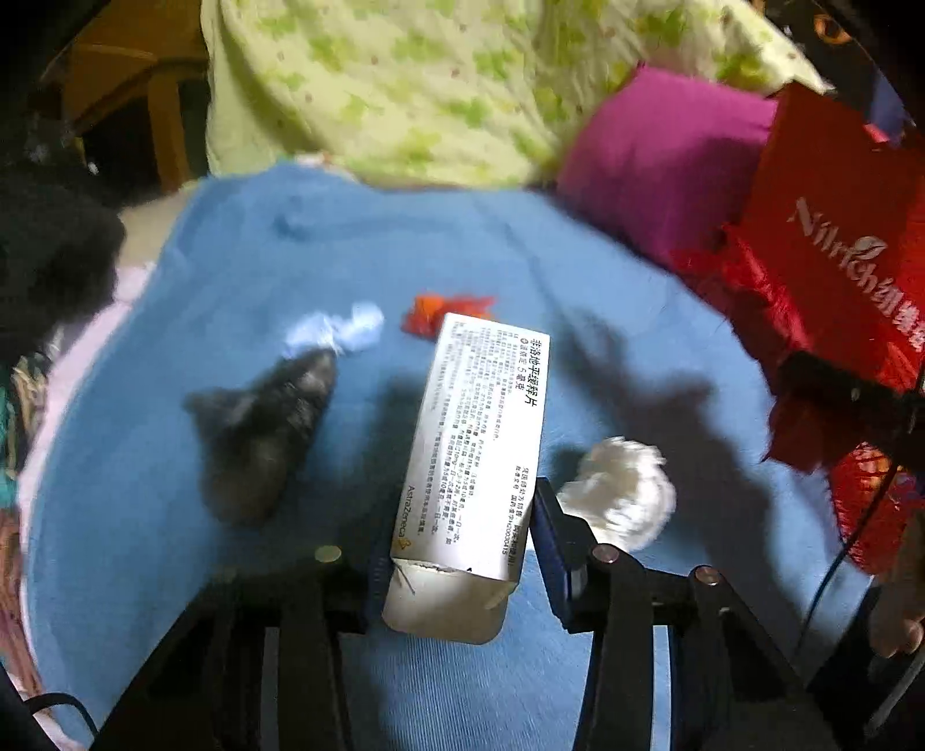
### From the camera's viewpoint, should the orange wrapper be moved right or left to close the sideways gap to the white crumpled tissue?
right

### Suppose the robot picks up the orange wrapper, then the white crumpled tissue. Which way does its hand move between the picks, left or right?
right

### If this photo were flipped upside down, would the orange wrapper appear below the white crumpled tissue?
yes

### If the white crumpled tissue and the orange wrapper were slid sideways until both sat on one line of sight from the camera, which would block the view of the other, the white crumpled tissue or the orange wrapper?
the white crumpled tissue

